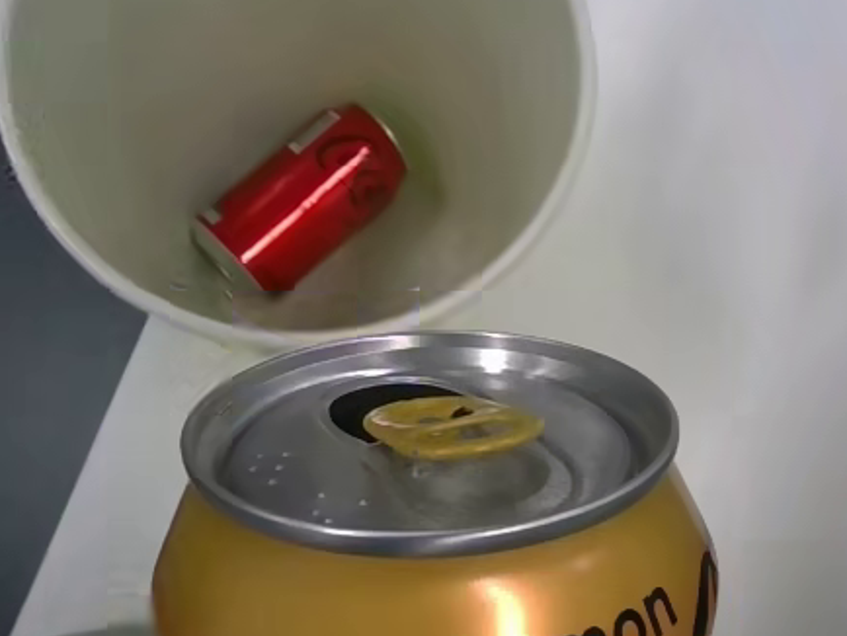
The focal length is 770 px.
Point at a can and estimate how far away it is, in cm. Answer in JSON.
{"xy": [334, 174], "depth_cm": 42.5}
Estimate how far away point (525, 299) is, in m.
0.514
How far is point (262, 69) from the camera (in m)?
0.422
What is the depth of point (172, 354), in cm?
48.8
